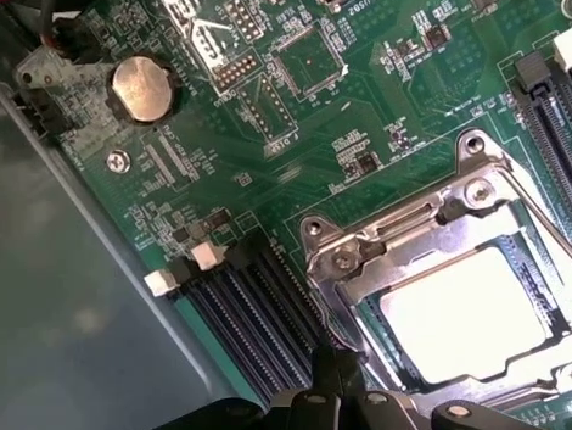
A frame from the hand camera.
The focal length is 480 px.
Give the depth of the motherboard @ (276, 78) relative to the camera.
Depth: 0.146 m.
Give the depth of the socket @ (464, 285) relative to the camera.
Depth: 0.147 m.
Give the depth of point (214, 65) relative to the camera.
Depth: 0.148 m.
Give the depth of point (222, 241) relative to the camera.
Depth: 0.168 m.
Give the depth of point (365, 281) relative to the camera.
Depth: 0.153 m.
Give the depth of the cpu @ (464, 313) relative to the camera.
Depth: 0.150 m.
